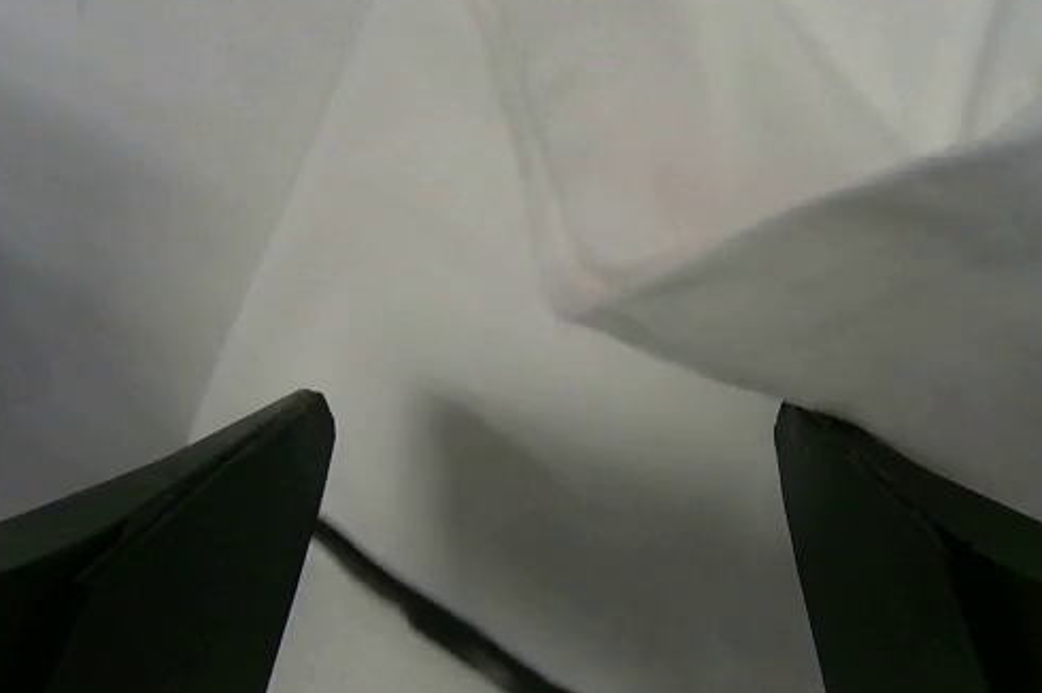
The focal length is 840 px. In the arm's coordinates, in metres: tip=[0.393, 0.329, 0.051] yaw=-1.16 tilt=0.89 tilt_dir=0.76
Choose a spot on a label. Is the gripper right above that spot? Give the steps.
Label: pixel (483, 653)
Spot straight below the gripper: (612, 392)
Offset right in the image ≈ -0.033 m
Offset up in the image ≈ -0.065 m
Image right, in the arm's axes = (cos(yaw), sin(yaw)) = (cos(-1.16), sin(-1.16)) = (0.399, -0.917)
Image up, in the arm's axes = (-sin(yaw), cos(yaw)) = (0.917, 0.399)
Move = offset right · image right + offset up · image up = -0.033 · (0.399, -0.917) + (-0.065) · (0.917, 0.399) = (-0.073, 0.004) m
New position = tip + move = (0.393, 0.329) + (-0.073, 0.004) = (0.320, 0.333) m
Distance to move = √((-0.073)² + 0.004²) = 0.073 m
Lined up (within 0.02 m)? 0.073 ≥ 0.02, so no
